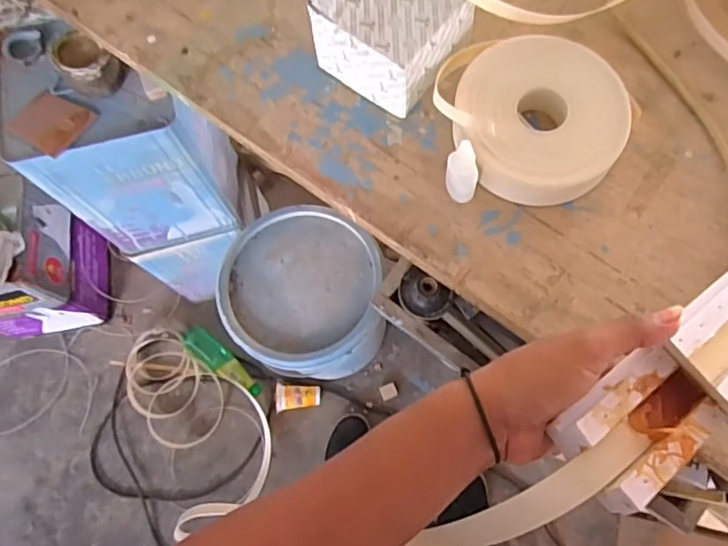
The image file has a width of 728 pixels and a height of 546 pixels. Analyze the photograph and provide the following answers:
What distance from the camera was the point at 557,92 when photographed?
57.5 centimetres

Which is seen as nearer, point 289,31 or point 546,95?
point 546,95

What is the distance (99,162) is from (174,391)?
685mm

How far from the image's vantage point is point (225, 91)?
663 mm

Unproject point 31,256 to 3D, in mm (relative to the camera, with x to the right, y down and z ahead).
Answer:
(-652, -34, 1233)

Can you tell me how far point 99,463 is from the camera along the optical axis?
1.390 meters

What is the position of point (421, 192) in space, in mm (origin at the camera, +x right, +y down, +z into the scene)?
(63, -85, 609)

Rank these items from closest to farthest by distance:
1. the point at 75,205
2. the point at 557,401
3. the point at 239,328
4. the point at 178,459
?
the point at 557,401 → the point at 75,205 → the point at 239,328 → the point at 178,459

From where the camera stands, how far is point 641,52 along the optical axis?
631 mm

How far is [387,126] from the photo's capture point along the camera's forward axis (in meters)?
0.633

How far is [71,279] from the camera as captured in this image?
4.464ft

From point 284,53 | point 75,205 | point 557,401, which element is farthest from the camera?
point 75,205

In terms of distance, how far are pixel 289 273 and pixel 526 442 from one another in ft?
2.672

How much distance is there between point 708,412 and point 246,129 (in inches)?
20.35

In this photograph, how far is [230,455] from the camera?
136.7cm

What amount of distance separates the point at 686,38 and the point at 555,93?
0.209m

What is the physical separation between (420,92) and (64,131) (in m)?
0.530

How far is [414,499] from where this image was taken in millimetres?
319

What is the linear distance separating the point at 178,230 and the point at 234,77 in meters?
0.512

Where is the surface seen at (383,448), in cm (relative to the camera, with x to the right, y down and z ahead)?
(1.2, 9.5, 32.0)

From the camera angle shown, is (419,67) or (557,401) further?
(419,67)

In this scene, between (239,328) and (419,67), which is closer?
(419,67)

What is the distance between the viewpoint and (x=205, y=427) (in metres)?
1.402
